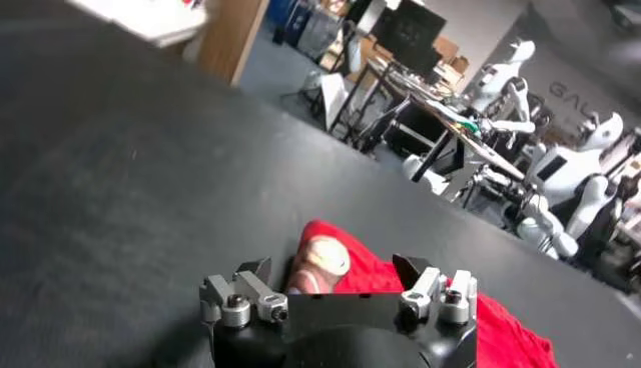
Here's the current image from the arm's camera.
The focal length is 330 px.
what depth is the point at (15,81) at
Approx. 28.1 centimetres
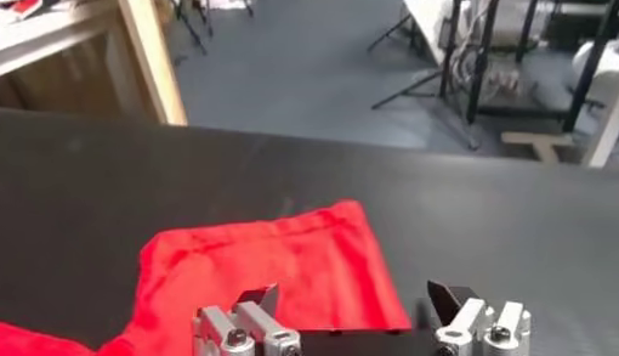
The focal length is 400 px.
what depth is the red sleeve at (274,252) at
Approx. 25.0 centimetres
